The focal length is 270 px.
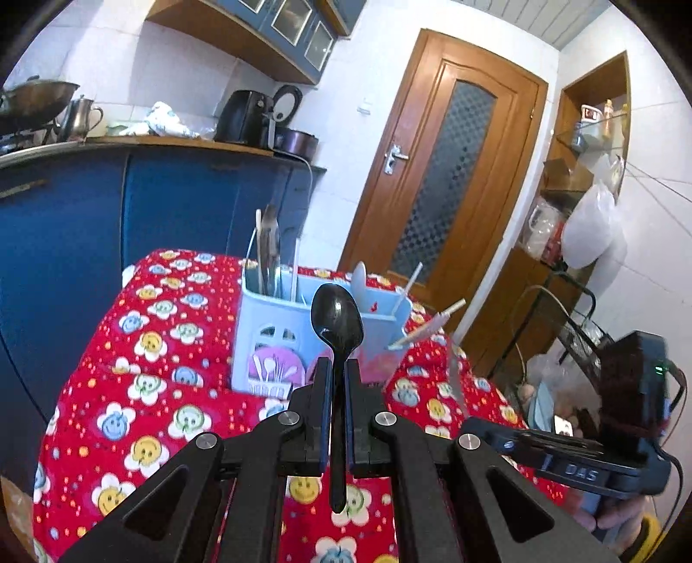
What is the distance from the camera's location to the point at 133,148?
0.378 metres

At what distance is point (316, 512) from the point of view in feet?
0.522

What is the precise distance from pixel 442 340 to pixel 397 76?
1.550 m

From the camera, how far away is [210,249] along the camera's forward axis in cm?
85.1

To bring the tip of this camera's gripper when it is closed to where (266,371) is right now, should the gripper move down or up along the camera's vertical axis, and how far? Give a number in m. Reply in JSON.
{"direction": "down", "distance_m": 0.034}

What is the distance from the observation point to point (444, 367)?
0.420 meters

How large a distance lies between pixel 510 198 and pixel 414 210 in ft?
1.996

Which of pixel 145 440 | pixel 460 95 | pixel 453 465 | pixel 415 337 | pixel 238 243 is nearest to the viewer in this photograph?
pixel 453 465

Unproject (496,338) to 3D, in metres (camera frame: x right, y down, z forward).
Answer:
(0.805, 0.213, 1.194)

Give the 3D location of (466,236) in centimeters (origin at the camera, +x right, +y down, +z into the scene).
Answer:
(74.0, -35.3, 141.5)

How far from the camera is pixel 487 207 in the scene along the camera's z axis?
131.6 cm

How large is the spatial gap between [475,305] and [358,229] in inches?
33.90

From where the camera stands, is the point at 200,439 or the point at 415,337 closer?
the point at 200,439

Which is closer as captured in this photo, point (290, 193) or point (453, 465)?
point (453, 465)

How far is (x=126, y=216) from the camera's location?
0.453 metres

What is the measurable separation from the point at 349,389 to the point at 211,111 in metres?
1.490

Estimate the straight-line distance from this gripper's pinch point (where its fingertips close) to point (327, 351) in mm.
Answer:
113

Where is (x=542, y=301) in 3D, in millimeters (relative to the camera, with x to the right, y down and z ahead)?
(517, 12, 540)

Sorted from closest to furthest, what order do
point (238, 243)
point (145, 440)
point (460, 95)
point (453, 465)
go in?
point (453, 465), point (145, 440), point (238, 243), point (460, 95)

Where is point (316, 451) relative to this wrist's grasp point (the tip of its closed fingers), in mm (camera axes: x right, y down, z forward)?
(-7, 11, -62)

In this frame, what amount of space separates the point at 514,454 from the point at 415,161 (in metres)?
1.503

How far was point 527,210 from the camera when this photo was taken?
3.908 ft

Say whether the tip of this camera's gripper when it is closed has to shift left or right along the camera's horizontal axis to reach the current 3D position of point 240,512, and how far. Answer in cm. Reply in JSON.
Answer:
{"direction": "left", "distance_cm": 2.1}

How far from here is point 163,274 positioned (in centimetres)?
36.2

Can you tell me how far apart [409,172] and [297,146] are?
63.6 centimetres

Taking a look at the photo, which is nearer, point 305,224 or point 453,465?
point 453,465

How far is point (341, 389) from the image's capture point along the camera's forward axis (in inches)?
4.33
